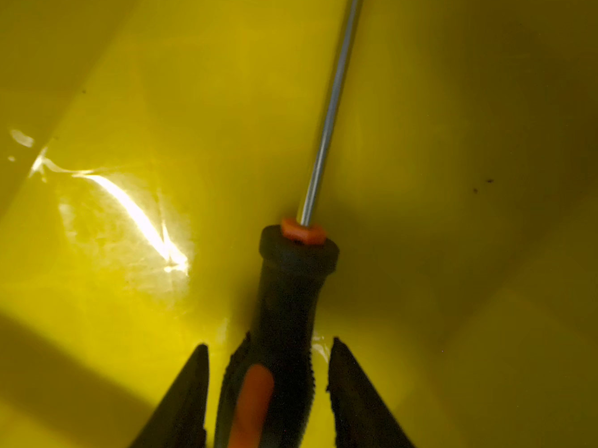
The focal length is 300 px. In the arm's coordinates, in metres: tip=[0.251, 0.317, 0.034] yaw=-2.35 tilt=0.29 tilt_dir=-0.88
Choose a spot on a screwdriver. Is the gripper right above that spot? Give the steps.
Screwdriver: at (266, 389)
Going straight down, the gripper lands at: (269, 362)
Offset right in the picture ≈ -0.001 m
Offset up in the picture ≈ -0.002 m
Picture right, in the arm's axes = (cos(yaw), sin(yaw)) = (cos(-2.35), sin(-2.35)) = (-0.703, -0.711)
Picture up, in the arm's axes = (-sin(yaw), cos(yaw)) = (0.711, -0.703)
Move = offset right · picture right + offset up · picture up = -0.001 · (-0.703, -0.711) + (-0.002) · (0.711, -0.703) = (-0.001, 0.002) m
Target = tip + move = (0.251, 0.317) + (-0.001, 0.002) = (0.250, 0.319) m
Distance to move = √((-0.001)² + 0.002²) = 0.002 m
Lined up (within 0.02 m)? 0.002 < 0.02, so yes
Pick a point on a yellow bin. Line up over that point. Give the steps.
Yellow bin: at (93, 77)
Going straight down, the gripper lands at: (269, 362)
Offset right in the picture ≈ -0.054 m
Offset up in the picture ≈ 0.083 m
Picture right, in the arm's axes = (cos(yaw), sin(yaw)) = (cos(-2.35), sin(-2.35)) = (-0.703, -0.711)
Picture up, in the arm's axes = (-sin(yaw), cos(yaw)) = (0.711, -0.703)
Move = offset right · picture right + offset up · picture up = -0.054 · (-0.703, -0.711) + 0.083 · (0.711, -0.703) = (0.097, -0.020) m
Target = tip + move = (0.251, 0.317) + (0.097, -0.020) = (0.348, 0.297) m
Distance to move = √(0.097² + (-0.020)²) = 0.099 m
Lined up already (within 0.02 m)? 0.099 ≥ 0.02, so no
